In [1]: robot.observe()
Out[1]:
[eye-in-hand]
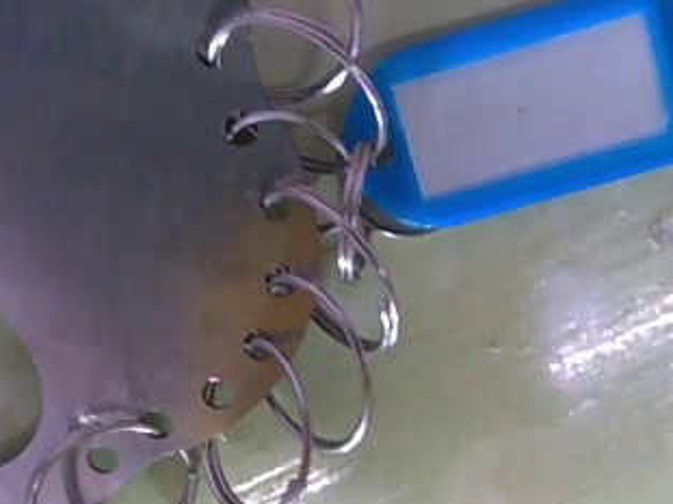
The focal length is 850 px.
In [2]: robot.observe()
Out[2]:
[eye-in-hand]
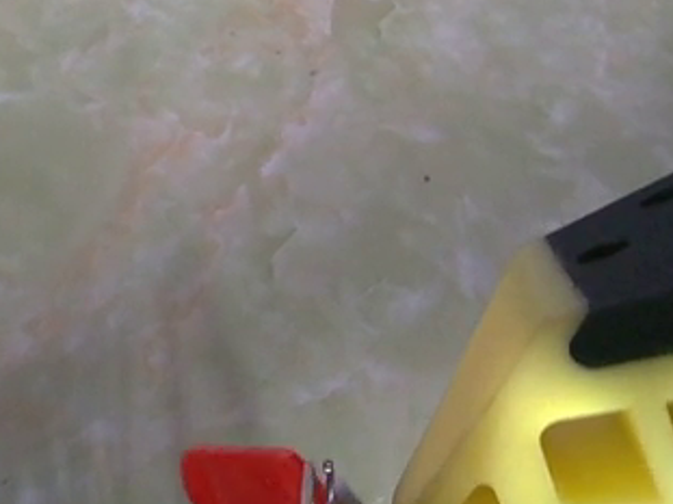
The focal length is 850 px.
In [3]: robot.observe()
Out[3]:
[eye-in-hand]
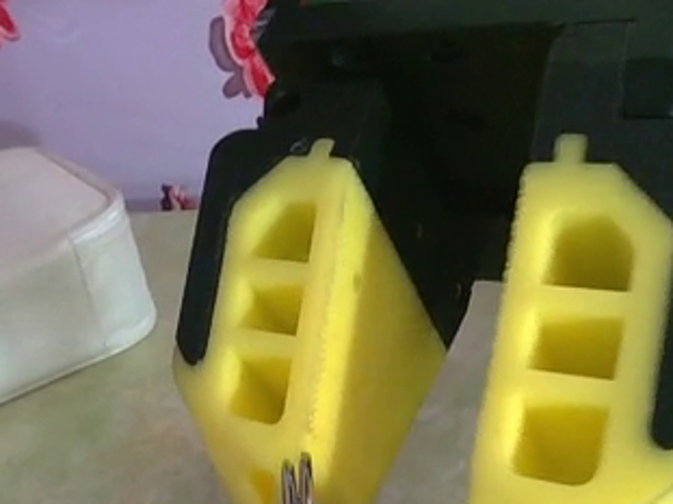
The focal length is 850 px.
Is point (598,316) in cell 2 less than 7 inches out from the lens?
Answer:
yes
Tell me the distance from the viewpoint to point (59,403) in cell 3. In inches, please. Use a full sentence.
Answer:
In camera coordinates, point (59,403) in cell 3 has a depth of 20.0 inches.
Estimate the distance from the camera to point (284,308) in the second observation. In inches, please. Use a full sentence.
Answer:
The picture puts point (284,308) in the second observation at a depth of 12.2 inches.
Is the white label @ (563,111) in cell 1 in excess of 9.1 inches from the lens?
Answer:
no
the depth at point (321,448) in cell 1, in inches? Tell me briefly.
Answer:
The depth of point (321,448) in cell 1 is 4.6 inches.
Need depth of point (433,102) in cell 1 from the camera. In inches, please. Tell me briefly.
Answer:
Point (433,102) in cell 1 is at a depth of 4.1 inches.
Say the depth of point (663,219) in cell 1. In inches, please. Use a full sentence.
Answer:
In camera coordinates, point (663,219) in cell 1 has a depth of 4.2 inches.
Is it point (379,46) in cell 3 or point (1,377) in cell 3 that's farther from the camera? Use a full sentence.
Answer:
Of point (379,46) in cell 3 and point (1,377) in cell 3, the camera is farther from point (1,377) in cell 3.
